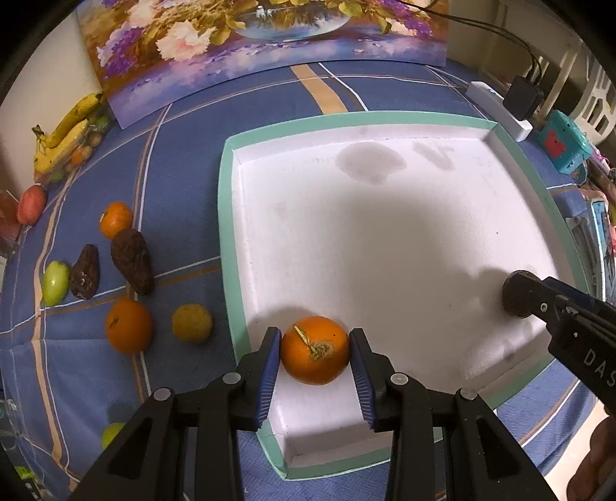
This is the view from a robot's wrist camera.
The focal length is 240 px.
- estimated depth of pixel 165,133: 212 mm
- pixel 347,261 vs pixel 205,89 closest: pixel 347,261
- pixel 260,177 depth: 175 mm
